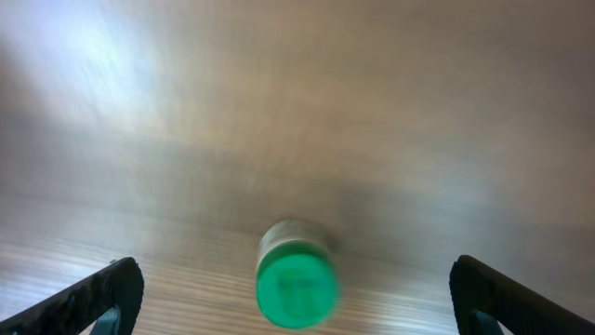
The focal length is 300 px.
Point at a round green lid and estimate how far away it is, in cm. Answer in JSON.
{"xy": [296, 282], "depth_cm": 22.3}
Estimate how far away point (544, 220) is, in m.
0.320
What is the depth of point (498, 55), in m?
0.293
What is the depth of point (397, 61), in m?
0.288
